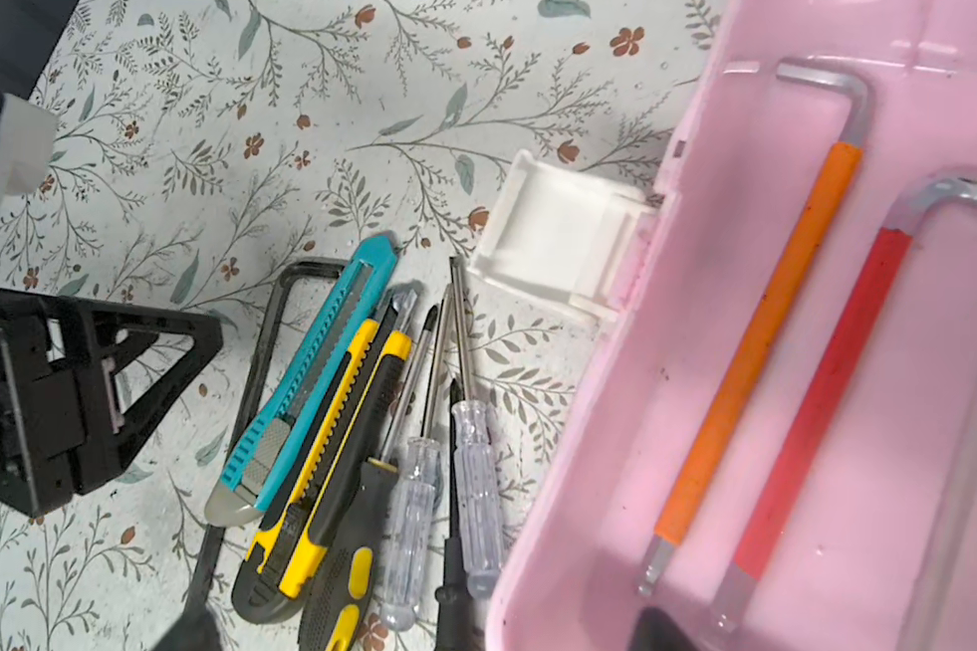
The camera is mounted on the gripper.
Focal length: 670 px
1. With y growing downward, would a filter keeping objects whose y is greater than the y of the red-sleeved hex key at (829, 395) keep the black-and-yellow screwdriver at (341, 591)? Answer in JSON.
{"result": "yes"}
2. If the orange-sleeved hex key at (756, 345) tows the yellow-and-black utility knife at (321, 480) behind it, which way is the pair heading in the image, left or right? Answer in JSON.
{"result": "right"}
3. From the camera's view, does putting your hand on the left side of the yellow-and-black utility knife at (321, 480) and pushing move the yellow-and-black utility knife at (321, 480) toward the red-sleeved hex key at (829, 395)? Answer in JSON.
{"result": "yes"}
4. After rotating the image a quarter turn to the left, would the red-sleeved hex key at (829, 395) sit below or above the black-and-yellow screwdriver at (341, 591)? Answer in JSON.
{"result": "above"}
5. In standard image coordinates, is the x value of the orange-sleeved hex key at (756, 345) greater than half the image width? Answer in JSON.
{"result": "yes"}
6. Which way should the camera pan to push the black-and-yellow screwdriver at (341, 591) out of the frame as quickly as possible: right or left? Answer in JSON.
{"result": "right"}
